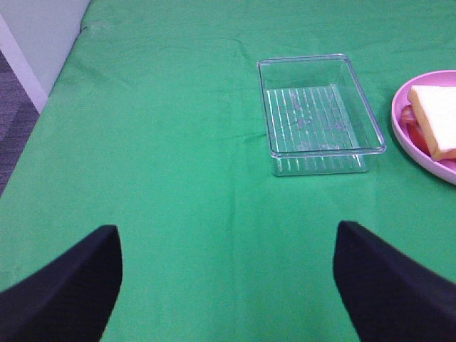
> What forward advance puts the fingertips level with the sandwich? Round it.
30 cm.
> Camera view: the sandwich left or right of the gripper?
Right.
